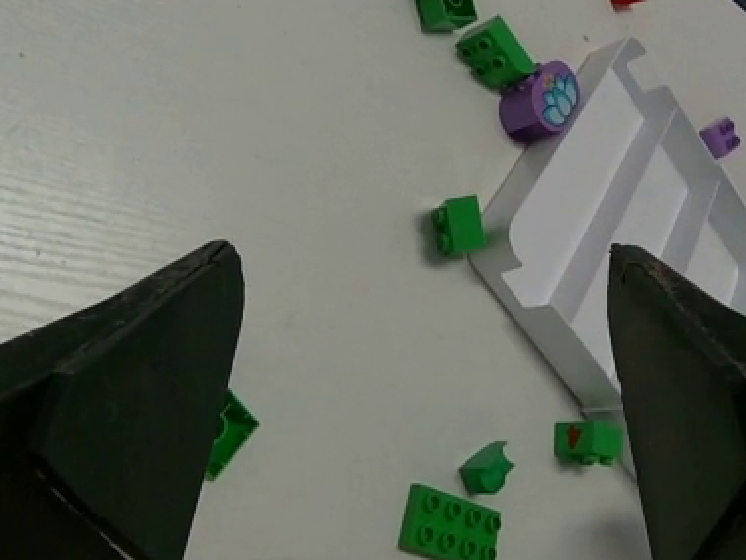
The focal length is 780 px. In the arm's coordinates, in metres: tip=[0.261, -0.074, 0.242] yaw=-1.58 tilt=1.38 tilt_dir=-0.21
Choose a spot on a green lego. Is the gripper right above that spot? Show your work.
Green lego: at (454, 531)
Where the gripper would land: (19, 381)
Offset right in the picture ≈ 0.229 m
Offset up in the picture ≈ -0.056 m
Picture right, in the arm's axes = (cos(yaw), sin(yaw)) = (cos(-1.58), sin(-1.58)) = (-0.009, -1.000)
Picture up, in the arm's axes = (-sin(yaw), cos(yaw)) = (1.000, -0.009)
Move = offset right × picture right + offset up × picture up = 0.229 × (-0.009, -1.000) + (-0.056) × (1.000, -0.009) = (-0.058, -0.228) m
Goal = tip + move = (0.261, -0.074) + (-0.058, -0.228) = (0.203, -0.302) m
Length of the move = √((-0.058)² + (-0.228)²) = 0.235 m
Lined up (within 0.02 m)? 0.235 ≥ 0.02, so no
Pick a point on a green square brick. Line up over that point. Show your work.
Green square brick: at (446, 2)
Where the gripper would land: (19, 381)
Offset right in the picture ≈ 0.197 m
Offset up in the picture ≈ 0.260 m
Picture right, in the arm's axes = (cos(yaw), sin(yaw)) = (cos(-1.58), sin(-1.58)) = (-0.009, -1.000)
Picture up, in the arm's axes = (-sin(yaw), cos(yaw)) = (1.000, -0.009)
Move = offset right × picture right + offset up × picture up = 0.197 × (-0.009, -1.000) + 0.260 × (1.000, -0.009) = (0.258, -0.199) m
Goal = tip + move = (0.261, -0.074) + (0.258, -0.199) = (0.519, -0.273) m
Length of the move = √(0.258² + (-0.199)²) = 0.326 m
Already lined up (within 0.02 m)? 0.326 ≥ 0.02, so no
